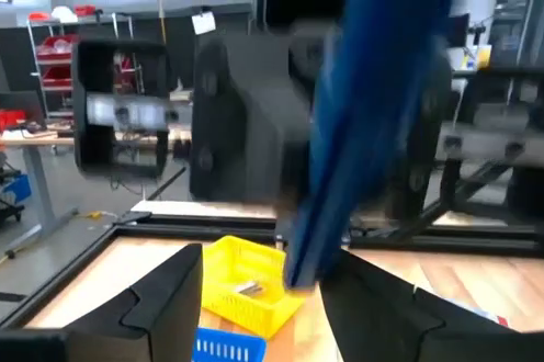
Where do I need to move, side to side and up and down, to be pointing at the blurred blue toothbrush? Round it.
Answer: Shift it 1cm to the right and 5cm up.
